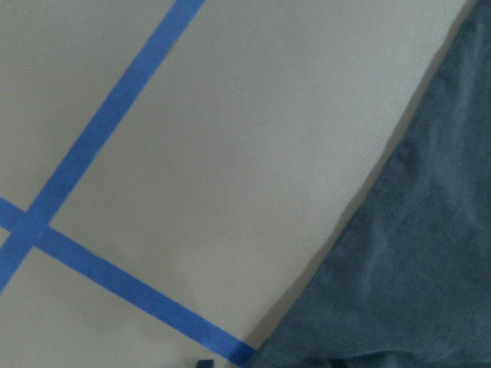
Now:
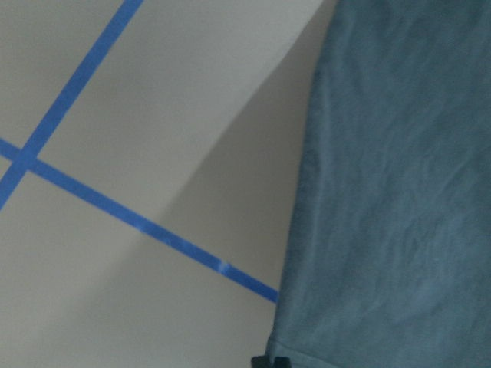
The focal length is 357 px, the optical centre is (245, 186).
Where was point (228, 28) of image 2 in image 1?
[346, 21]
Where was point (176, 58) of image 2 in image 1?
[270, 65]
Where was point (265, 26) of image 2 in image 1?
[401, 16]
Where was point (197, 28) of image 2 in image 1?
[302, 22]
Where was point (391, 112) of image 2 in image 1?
out of view
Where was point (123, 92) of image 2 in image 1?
[194, 115]
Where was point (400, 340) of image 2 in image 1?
out of view
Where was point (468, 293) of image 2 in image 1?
out of view
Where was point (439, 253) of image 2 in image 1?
out of view
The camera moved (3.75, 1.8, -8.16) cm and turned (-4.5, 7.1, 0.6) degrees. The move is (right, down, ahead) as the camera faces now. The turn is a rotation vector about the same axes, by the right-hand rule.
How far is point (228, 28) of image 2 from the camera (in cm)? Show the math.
Match in image 1: (346, 21)
Lens distortion: small
Without the rotation = (346, 21) rotated by (4.5, -7.1, -0.6) degrees = (301, -10)
Parallax in x = 301 − 228 = 73 px
Pixels from centre = 301 − 245 = 56 px
Depth = (focal length × move right − pixels from centre × move ahead) / parallax = (357 × 3.75 − 56 × (-8.16)) / 73 = (1338.75 − (-456.96)) / 73 = 1795.71 / 73 = 24.6 cm
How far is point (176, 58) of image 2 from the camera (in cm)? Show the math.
Match in image 1: (270, 65)
Lens distortion: small
Without the rotation = (270, 65) rotated by (4.5, -7.1, -0.6) degrees = (224, 33)
Parallax in x = 224 − 176 = 48 px
Pixels from centre = 224 − 245 = -21 px
Depth = (focal length × move right − pixels from centre × move ahead) / parallax = (357 × 3.75 − (-21) × (-8.16)) / 48 = (1338.75 − 171.36) / 48 = 1167.39 / 48 = 24.3 cm
